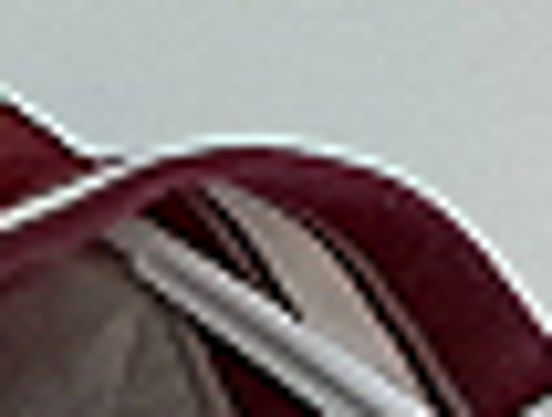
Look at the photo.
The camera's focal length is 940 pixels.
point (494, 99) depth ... 14 in
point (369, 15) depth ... 15 in
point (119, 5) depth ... 16 in
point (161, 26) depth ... 15 in
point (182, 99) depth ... 15 in
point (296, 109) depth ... 15 in
